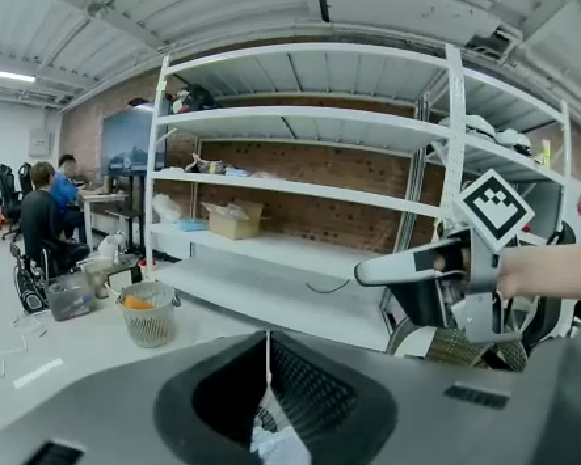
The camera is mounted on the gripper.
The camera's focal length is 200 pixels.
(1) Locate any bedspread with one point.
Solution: not visible
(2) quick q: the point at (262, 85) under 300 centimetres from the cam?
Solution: yep
